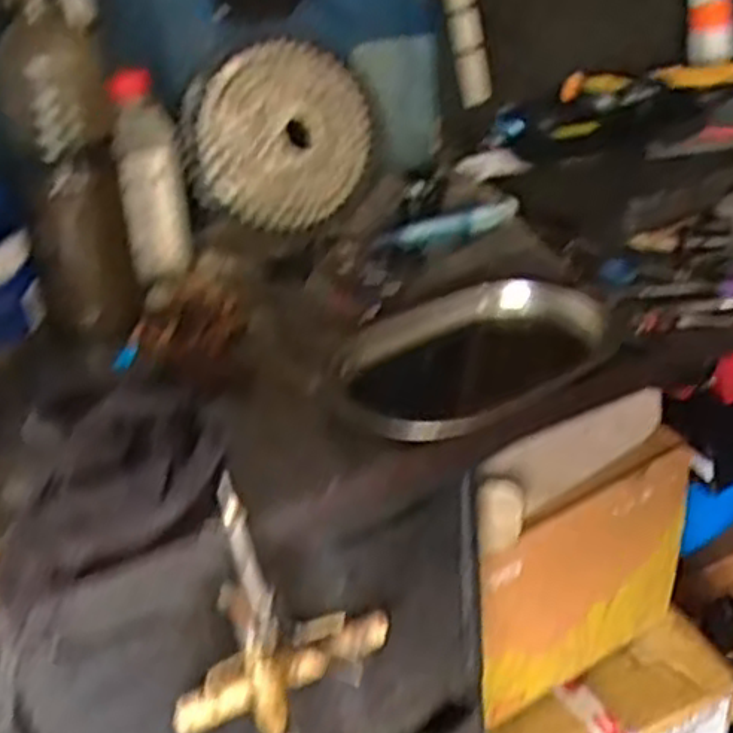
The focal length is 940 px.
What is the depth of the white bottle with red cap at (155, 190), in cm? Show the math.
Edges: (133, 68), (168, 278)
Physical span ≈ 18.3 cm
Apparent span = √((168 - 133)² + (278 - 68)²) = 213 px
Depth = focal length × physical span / apparent span = 940 × 18.3 / 213 = 80.8 cm
